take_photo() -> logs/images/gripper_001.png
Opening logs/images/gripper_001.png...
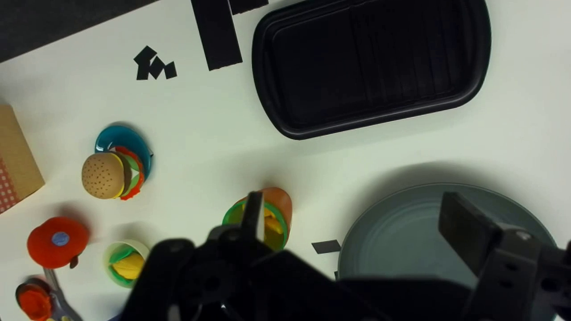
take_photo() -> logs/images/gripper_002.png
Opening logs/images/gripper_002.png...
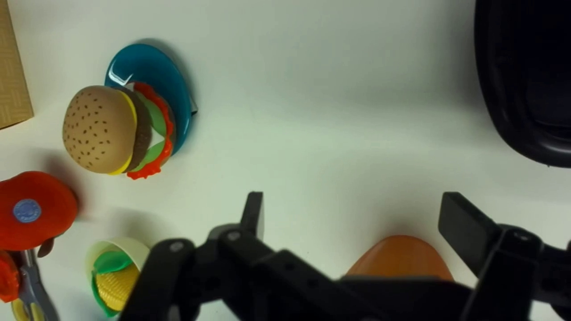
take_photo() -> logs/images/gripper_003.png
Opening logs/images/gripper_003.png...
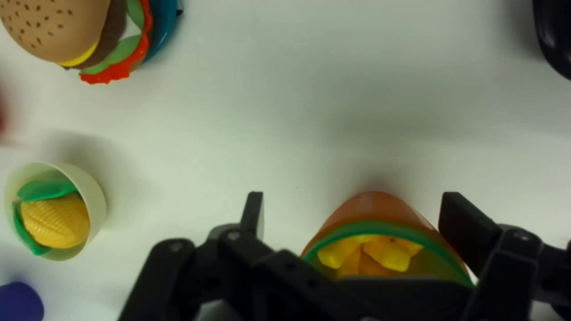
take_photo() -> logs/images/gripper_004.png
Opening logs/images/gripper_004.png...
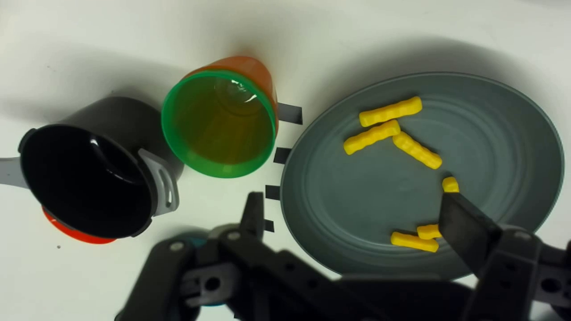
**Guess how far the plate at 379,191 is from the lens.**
Approx. 34.3 cm.

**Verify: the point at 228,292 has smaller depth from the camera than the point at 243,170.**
Yes.

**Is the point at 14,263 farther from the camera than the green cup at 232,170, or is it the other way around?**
The point at 14,263.

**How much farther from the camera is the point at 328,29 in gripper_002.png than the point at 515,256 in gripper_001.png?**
11.5 cm.

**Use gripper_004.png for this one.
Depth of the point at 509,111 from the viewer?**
Approx. 26.1 cm.

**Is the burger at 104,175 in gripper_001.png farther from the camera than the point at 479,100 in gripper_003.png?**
Yes.

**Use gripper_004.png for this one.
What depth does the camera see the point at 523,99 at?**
Approx. 24.0 cm.

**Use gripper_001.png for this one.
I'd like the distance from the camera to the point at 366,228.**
Approx. 42.5 cm.

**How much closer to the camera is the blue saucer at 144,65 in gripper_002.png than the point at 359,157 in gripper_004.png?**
5.6 cm.

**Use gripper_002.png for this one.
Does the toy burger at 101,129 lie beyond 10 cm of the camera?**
Yes.

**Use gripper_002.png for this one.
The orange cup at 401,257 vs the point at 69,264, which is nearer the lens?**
The orange cup at 401,257.

